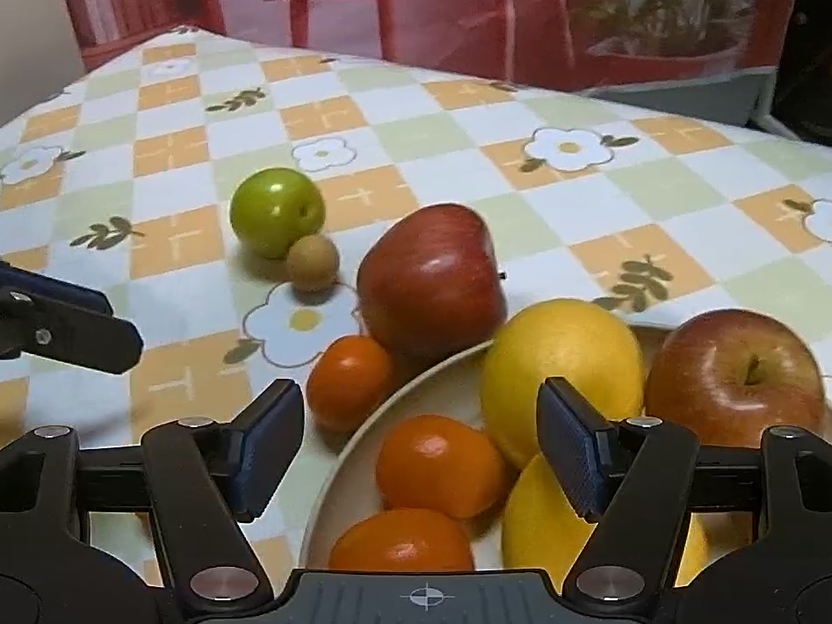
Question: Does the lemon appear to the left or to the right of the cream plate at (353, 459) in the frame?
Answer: Right

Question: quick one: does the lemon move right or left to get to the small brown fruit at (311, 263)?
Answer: Left

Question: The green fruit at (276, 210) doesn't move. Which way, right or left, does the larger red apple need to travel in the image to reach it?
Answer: Left

